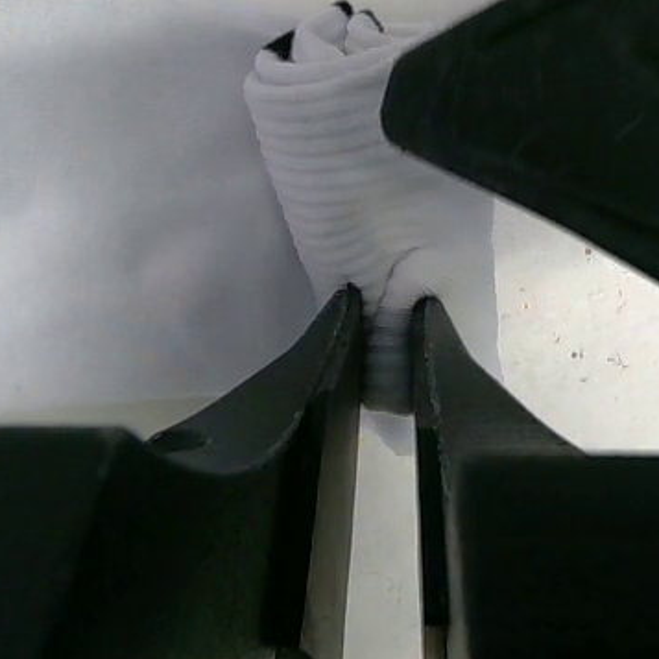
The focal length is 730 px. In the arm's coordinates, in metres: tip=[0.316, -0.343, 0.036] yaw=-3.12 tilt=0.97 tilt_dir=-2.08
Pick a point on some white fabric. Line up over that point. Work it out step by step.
White fabric: pixel (59, 233)
Going straight down, the gripper lands at: (391, 310)
Offset right in the picture ≈ -0.058 m
Offset up in the picture ≈ 0.016 m
Picture right, in the arm's axes = (cos(yaw), sin(yaw)) = (cos(-3.12), sin(-3.12)) = (-1.000, -0.022)
Picture up, in the arm's axes = (-sin(yaw), cos(yaw)) = (0.022, -1.000)
Move = offset right × picture right + offset up × picture up = -0.058 × (-1.000, -0.022) + 0.016 × (0.022, -1.000) = (0.058, -0.015) m
Goal = tip + move = (0.316, -0.343) + (0.058, -0.015) = (0.374, -0.358) m
Distance to move = √(0.058² + (-0.015)²) = 0.060 m
Already lined up (within 0.02 m)? 0.060 ≥ 0.02, so no
